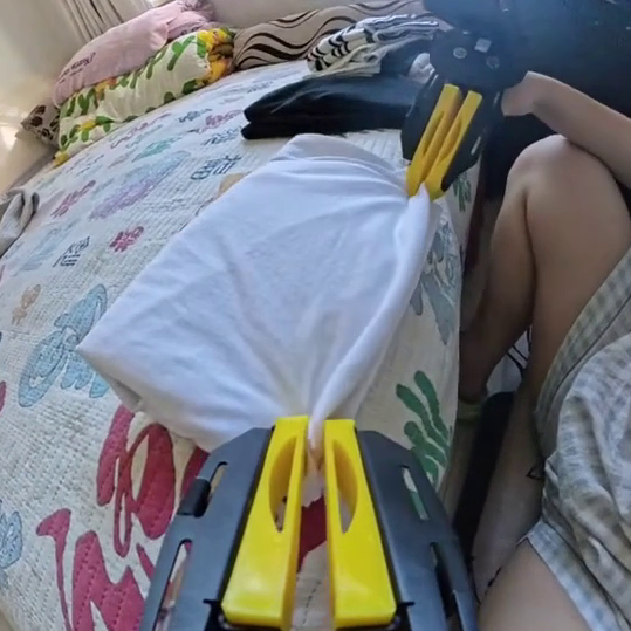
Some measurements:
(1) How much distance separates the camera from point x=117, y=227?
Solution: The estimated depth of point x=117, y=227 from the camera is 44.1 centimetres.
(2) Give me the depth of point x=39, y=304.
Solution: From the viewpoint of this photo, point x=39, y=304 is 38.3 centimetres away.
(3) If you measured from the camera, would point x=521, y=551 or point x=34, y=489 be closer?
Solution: From the camera's viewpoint, the closer of point x=521, y=551 and point x=34, y=489 is point x=34, y=489.
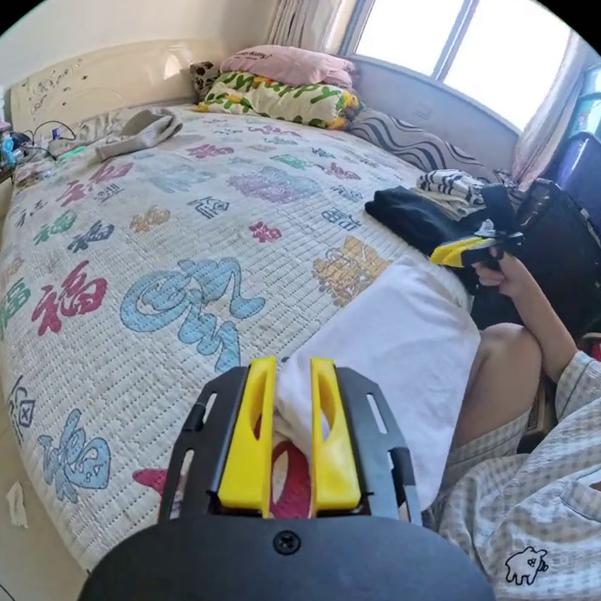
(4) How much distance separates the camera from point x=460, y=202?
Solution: The estimated depth of point x=460, y=202 from the camera is 54.5 centimetres.
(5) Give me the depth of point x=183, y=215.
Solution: From the viewpoint of this photo, point x=183, y=215 is 38.1 centimetres away.
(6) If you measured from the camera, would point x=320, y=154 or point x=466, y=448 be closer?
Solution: From the camera's viewpoint, the closer of point x=320, y=154 and point x=466, y=448 is point x=466, y=448.
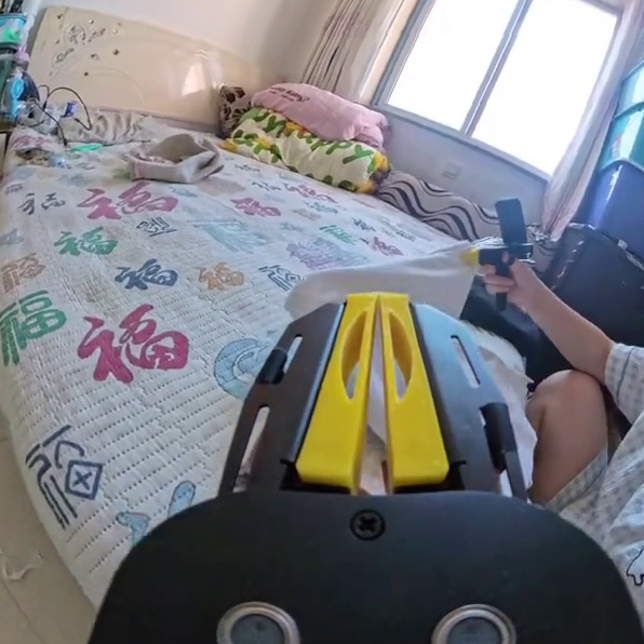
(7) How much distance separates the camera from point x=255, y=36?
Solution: The estimated depth of point x=255, y=36 from the camera is 168.8 centimetres.
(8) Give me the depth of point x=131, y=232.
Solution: From the viewpoint of this photo, point x=131, y=232 is 49.0 centimetres away.
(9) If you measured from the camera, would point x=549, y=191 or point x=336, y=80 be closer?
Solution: From the camera's viewpoint, the closer of point x=549, y=191 and point x=336, y=80 is point x=549, y=191.
